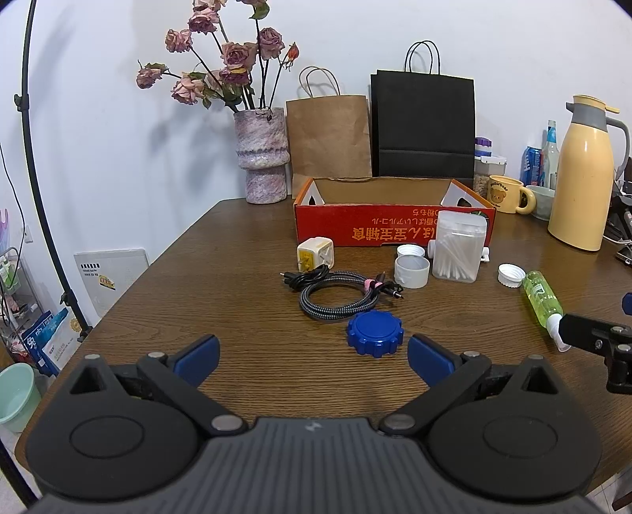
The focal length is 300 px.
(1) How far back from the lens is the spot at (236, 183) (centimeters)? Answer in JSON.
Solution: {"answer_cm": 82.1}
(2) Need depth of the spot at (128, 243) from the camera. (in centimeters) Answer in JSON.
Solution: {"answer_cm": 92.5}
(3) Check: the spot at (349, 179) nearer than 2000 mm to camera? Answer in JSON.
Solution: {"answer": true}
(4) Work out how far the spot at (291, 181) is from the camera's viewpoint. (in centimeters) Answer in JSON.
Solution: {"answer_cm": 77.7}
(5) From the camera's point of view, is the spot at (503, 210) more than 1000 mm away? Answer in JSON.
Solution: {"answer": false}
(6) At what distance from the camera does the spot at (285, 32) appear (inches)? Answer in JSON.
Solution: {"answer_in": 24.1}
